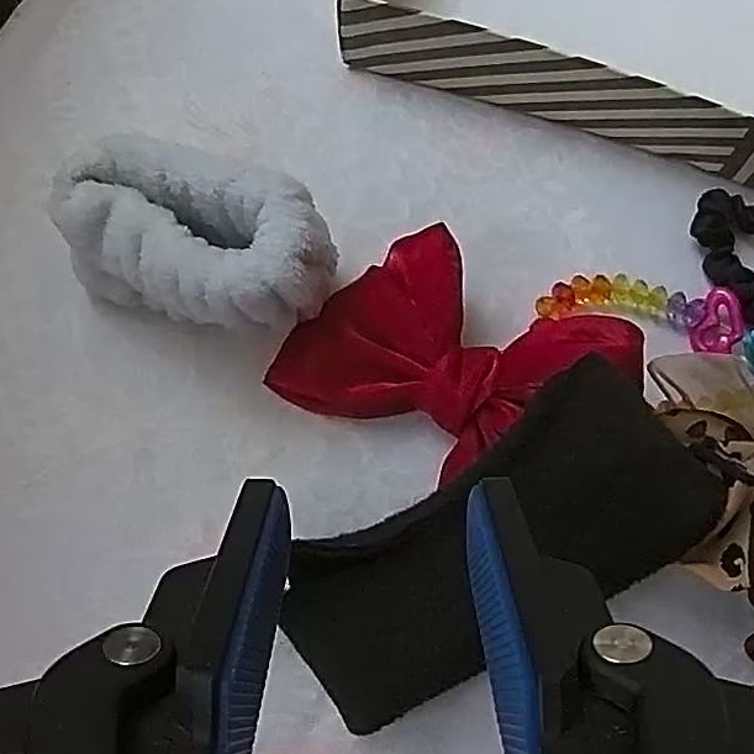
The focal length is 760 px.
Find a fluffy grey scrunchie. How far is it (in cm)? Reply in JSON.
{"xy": [189, 244], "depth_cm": 19.2}
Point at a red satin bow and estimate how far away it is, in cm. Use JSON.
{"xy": [406, 342], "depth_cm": 21.1}
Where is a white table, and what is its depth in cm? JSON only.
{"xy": [85, 342], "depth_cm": 22.5}
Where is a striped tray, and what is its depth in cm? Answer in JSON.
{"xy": [627, 107], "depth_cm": 24.2}
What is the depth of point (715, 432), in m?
0.192
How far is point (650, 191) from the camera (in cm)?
25.5
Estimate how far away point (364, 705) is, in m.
0.169
